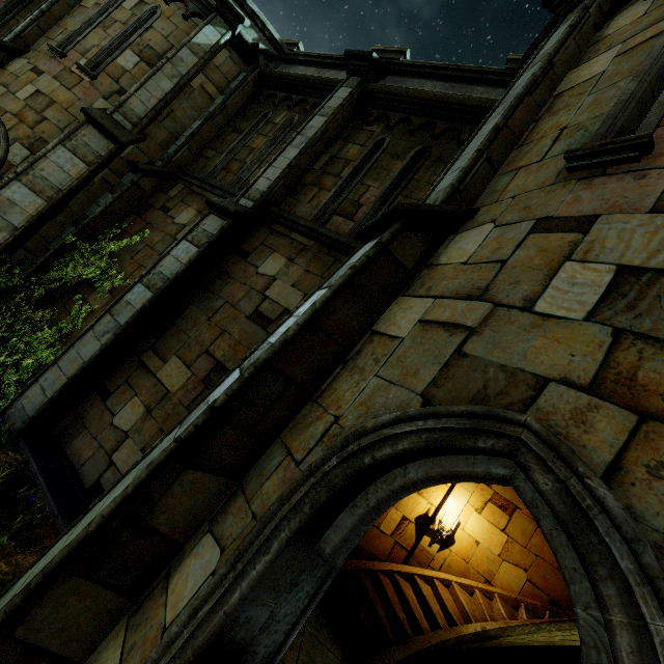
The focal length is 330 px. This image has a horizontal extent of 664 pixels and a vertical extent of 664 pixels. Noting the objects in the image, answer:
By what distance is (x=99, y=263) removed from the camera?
737cm

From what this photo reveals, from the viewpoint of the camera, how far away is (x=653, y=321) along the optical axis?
5.51ft

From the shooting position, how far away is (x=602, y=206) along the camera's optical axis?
2.30 m

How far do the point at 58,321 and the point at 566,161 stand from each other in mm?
8868

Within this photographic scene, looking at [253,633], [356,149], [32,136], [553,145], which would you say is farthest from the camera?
[32,136]

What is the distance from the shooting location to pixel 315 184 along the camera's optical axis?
696cm

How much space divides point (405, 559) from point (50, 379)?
8.89 m

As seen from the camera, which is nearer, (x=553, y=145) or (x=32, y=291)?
(x=553, y=145)

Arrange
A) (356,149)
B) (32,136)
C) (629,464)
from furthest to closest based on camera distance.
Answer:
(32,136) → (356,149) → (629,464)

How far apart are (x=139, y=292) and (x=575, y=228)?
20.8ft

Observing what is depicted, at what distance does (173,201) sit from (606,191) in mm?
8462

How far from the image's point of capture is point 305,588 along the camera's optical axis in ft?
7.22

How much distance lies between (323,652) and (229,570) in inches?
218

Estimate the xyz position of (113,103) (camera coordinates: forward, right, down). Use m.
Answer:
(8.11, -5.33, -5.59)

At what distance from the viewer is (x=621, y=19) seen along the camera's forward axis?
3.78 meters

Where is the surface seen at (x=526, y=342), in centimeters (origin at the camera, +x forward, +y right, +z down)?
(197, 115, 6)

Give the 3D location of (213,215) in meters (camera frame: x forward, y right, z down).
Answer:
(6.49, -2.32, -2.28)

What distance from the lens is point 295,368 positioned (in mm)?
2979

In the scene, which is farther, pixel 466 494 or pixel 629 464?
pixel 466 494

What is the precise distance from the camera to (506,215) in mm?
2965

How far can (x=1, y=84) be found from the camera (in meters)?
7.98

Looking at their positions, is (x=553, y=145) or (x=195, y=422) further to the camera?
(x=553, y=145)

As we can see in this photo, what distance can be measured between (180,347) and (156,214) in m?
4.15
